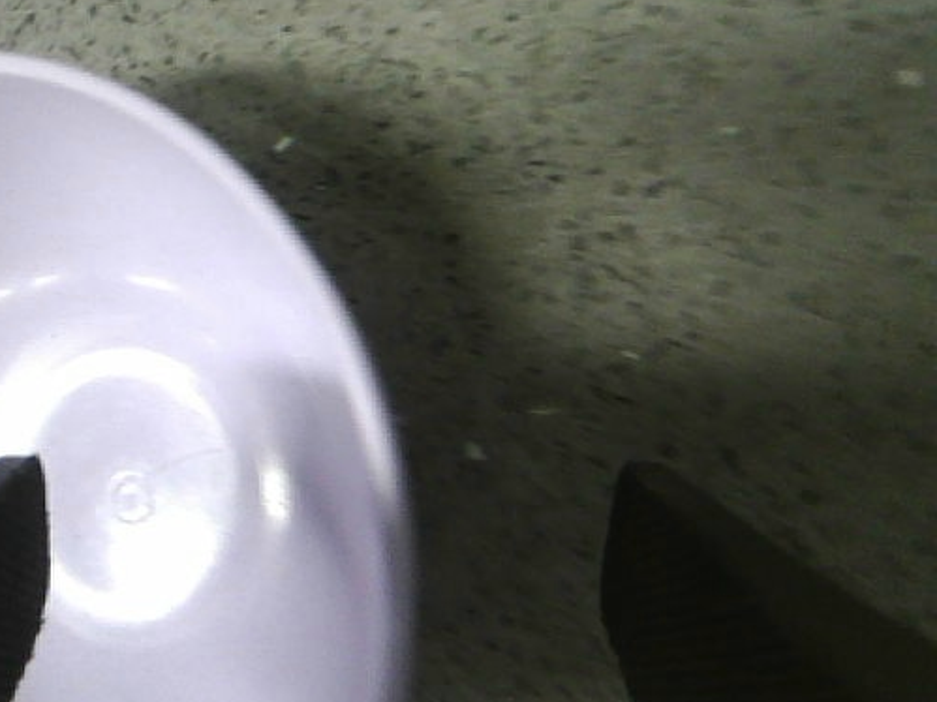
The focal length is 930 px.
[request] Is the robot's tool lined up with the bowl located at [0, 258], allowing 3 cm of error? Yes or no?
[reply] No
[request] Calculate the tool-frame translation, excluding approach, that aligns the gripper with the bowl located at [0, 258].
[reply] Left: 5.5 cm and up: 2.1 cm
